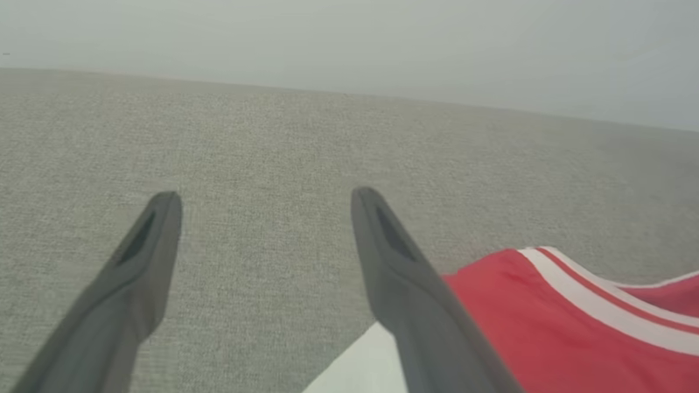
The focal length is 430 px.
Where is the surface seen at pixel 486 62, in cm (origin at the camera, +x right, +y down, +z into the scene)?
(18.9, -18.8, 61.9)

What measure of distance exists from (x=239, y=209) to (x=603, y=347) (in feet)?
0.70

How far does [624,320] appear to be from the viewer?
25.8cm

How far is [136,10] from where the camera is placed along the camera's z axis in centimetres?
50.1

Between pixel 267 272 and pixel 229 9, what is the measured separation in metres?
0.42

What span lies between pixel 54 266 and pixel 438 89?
548mm

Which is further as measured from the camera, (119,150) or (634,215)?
(634,215)

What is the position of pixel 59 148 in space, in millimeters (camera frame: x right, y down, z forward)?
(-204, -33, 273)

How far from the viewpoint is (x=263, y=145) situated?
31.7 centimetres

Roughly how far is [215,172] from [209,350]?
0.13 m

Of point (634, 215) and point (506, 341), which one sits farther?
point (634, 215)

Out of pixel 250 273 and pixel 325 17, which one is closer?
pixel 250 273

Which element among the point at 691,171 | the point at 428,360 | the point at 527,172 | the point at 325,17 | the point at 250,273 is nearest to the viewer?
the point at 428,360

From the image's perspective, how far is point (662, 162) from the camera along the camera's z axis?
416 millimetres

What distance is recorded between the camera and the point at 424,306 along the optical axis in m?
0.08

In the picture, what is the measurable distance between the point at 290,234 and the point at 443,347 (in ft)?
0.61

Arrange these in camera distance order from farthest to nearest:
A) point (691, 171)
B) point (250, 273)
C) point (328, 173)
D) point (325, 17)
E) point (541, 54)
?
point (541, 54) > point (325, 17) > point (691, 171) > point (328, 173) > point (250, 273)

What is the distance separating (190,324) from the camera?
195mm

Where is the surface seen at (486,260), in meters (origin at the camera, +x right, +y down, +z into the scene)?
(0.079, 0.037, 0.267)

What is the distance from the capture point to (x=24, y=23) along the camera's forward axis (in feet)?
1.61

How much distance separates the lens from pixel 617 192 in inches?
13.95

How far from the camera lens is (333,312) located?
0.22 metres

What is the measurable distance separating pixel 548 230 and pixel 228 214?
206mm
